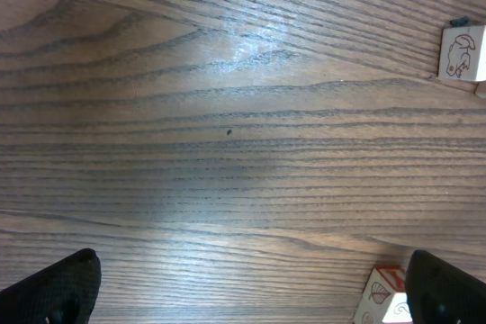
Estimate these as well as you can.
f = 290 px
Robot, is the cream cube near x=482, y=54 under 0.4 m from your finger tips? Answer in JSON.
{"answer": true}

